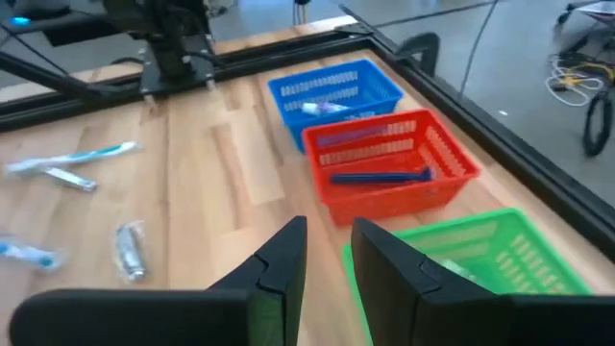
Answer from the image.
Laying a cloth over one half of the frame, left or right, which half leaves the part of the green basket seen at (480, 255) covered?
Right
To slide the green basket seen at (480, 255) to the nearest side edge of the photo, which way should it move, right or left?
Right
